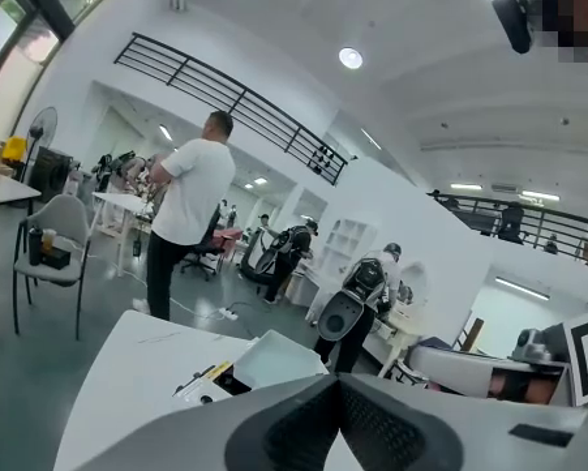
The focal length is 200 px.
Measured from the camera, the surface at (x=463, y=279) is 1.8 m away.
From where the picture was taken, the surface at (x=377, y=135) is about 5.4 m away.
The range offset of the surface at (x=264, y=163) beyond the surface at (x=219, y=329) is 2.7 m.
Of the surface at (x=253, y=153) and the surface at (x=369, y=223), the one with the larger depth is the surface at (x=253, y=153).
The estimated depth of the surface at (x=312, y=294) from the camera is 3.5 m.
